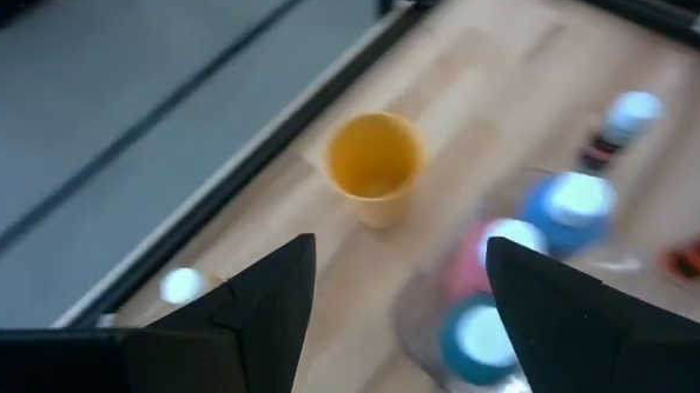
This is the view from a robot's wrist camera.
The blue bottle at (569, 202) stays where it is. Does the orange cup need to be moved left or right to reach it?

right

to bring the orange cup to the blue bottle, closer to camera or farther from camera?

closer

